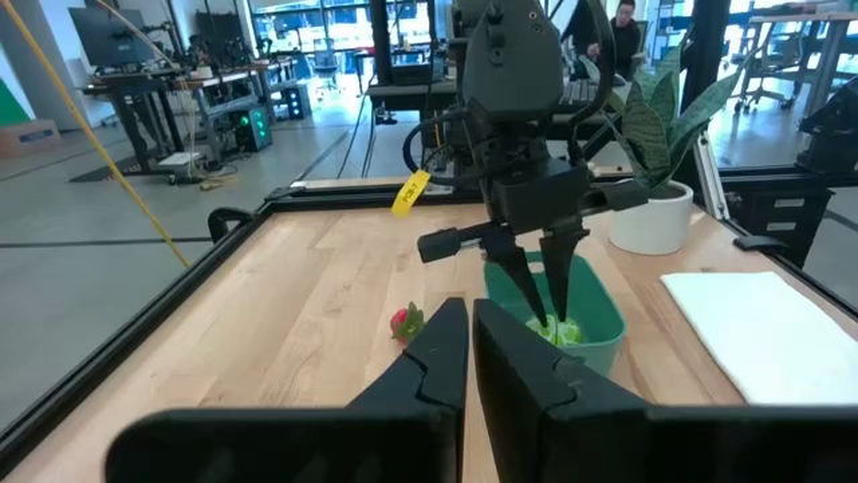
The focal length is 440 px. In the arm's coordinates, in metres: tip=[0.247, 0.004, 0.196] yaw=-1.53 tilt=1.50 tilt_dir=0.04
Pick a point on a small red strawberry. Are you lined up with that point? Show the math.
Small red strawberry: pixel (406, 321)
Where the gripper would land if lowered straight down: below the picture
Gap right in the picture ≈ -0.048 m
Gap up in the picture ≈ 0.266 m
Picture right, in the arm's axes = (cos(yaw), sin(yaw)) = (cos(-1.53), sin(-1.53)) = (0.041, -0.999)
Picture up, in the arm's axes = (-sin(yaw), cos(yaw)) = (0.999, 0.041)
Move = gap right · picture right + gap up · picture up = -0.048 · (0.041, -0.999) + 0.266 · (0.999, 0.041) = (0.264, 0.059) m
Goal = tip + move = (0.247, 0.004) + (0.264, 0.059) = (0.511, 0.063) m
Distance to move = √(0.264² + 0.059²) = 0.271 m
Lined up (within 0.02 m)? 0.271 ≥ 0.02, so no
